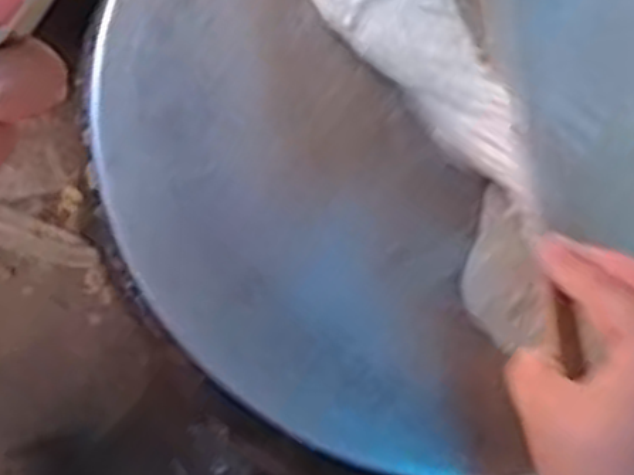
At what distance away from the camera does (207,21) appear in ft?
1.87

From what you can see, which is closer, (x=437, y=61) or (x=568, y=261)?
(x=568, y=261)

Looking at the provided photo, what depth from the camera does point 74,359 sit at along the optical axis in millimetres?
1378

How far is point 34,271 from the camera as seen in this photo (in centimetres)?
142.2

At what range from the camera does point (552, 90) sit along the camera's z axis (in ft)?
1.85

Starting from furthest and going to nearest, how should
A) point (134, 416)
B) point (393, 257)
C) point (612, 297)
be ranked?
point (134, 416) > point (393, 257) > point (612, 297)

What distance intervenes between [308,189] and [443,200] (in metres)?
0.07

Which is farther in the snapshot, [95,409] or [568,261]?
[95,409]

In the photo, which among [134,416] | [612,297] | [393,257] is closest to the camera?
[612,297]

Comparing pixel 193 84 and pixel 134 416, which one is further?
pixel 134 416

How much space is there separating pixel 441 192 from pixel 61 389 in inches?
36.69

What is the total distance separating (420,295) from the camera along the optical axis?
0.55m

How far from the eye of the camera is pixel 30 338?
140.4cm

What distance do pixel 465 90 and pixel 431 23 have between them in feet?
0.13

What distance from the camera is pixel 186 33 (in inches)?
22.38

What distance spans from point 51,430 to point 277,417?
90.5 cm

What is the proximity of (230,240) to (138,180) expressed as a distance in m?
0.05

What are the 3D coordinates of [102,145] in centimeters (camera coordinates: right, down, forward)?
(-10.6, -4.6, 54.3)

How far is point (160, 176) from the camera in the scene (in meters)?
0.54

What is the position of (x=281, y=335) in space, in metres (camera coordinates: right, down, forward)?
(-0.017, 0.047, 0.535)

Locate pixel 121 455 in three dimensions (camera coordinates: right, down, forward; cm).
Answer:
(-24.0, 26.7, 135.9)

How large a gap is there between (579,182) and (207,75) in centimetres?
19.4

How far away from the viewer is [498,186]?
0.56 m
